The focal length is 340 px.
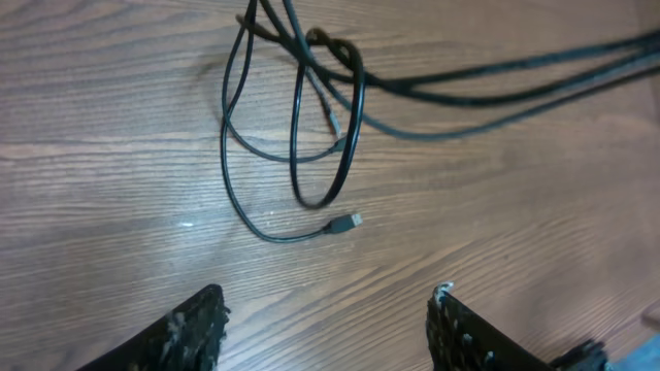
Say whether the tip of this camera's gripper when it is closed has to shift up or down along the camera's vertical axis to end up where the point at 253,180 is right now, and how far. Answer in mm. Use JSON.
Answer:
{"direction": "up", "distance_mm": 39}

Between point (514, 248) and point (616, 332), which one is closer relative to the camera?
point (514, 248)

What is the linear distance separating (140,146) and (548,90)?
2.032ft

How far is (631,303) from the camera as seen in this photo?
61.2 centimetres

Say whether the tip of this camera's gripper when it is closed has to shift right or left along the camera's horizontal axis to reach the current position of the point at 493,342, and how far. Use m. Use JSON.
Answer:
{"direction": "right", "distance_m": 0.032}

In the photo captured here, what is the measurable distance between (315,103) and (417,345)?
30.6 centimetres

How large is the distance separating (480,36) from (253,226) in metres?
0.44

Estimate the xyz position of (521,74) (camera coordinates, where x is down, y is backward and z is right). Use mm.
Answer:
(-181, -540, 309)

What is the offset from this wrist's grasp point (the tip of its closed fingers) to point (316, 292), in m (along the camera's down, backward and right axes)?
(0.076, -0.252, -0.015)

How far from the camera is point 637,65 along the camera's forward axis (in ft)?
2.38

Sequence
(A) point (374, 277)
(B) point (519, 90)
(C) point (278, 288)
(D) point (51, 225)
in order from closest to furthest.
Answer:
(D) point (51, 225)
(C) point (278, 288)
(A) point (374, 277)
(B) point (519, 90)

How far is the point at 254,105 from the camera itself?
1.112 feet

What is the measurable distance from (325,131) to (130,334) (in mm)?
261

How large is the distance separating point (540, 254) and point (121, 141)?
0.57 m

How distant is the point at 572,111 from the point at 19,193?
2.512 ft

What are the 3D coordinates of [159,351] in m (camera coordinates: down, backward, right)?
(0.030, -0.061, -0.031)

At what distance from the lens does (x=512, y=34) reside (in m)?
0.54

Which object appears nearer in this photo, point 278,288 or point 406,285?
point 278,288

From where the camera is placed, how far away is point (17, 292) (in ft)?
0.80

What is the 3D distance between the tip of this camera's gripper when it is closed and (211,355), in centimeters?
3.3

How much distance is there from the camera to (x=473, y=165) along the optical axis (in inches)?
18.43

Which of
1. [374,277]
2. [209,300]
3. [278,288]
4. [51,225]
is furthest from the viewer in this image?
[374,277]

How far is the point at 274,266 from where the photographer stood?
13.01 inches

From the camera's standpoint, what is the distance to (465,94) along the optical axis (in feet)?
1.56

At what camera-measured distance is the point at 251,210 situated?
1.071 feet

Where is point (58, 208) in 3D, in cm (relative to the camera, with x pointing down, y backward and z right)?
(1.8, -26.0, -21.4)

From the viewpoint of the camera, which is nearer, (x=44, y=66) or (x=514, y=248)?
(x=44, y=66)
